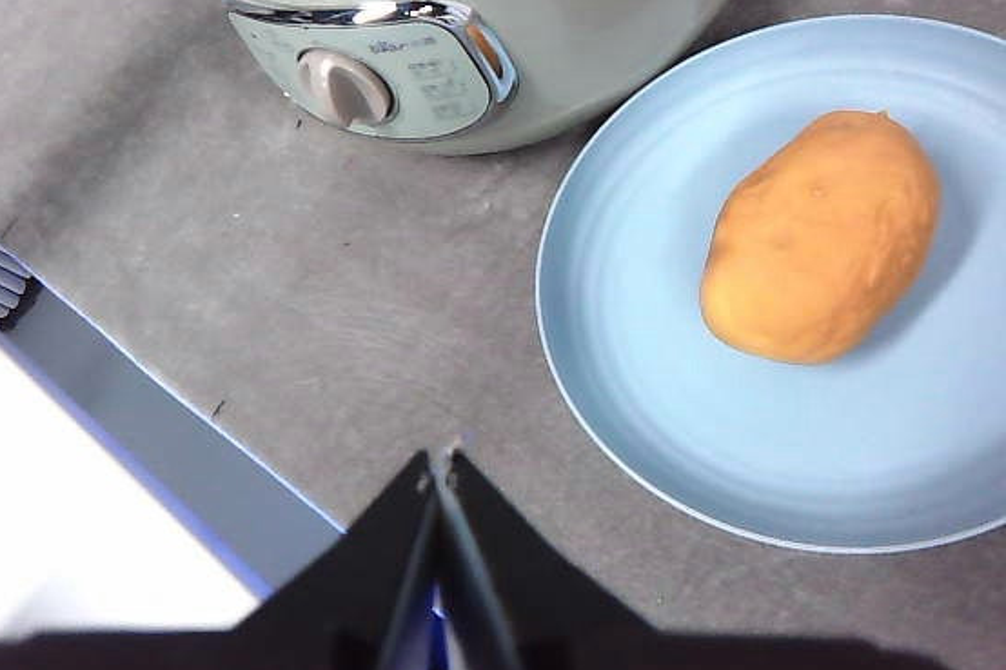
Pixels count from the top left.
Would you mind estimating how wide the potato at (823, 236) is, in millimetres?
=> Approximately 62 millimetres.
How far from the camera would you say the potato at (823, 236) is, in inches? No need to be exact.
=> Approximately 10 inches.
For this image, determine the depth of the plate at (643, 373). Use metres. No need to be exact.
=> Approximately 0.31 metres.
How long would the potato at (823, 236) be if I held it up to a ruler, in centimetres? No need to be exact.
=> Approximately 9 centimetres.
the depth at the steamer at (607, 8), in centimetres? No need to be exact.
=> Approximately 30 centimetres.
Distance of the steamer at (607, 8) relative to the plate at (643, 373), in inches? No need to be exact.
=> Approximately 5 inches.
